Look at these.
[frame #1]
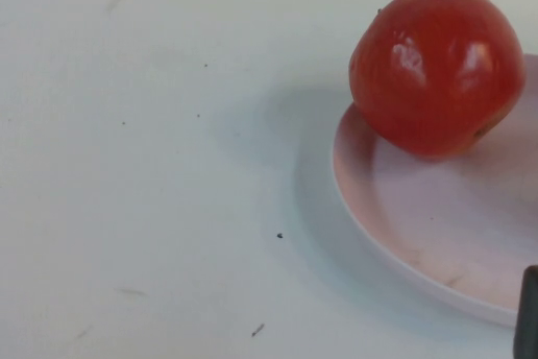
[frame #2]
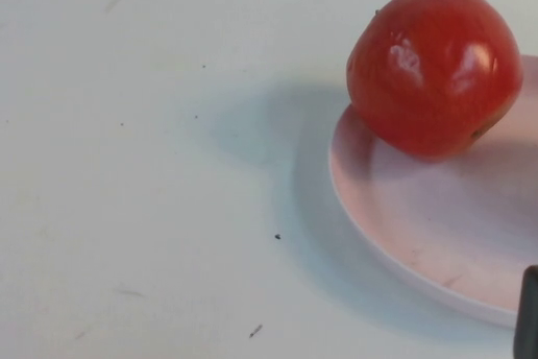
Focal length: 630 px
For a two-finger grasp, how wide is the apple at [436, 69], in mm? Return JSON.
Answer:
{"value_mm": 77}
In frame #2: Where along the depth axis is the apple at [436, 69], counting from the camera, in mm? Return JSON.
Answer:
{"value_mm": 274}
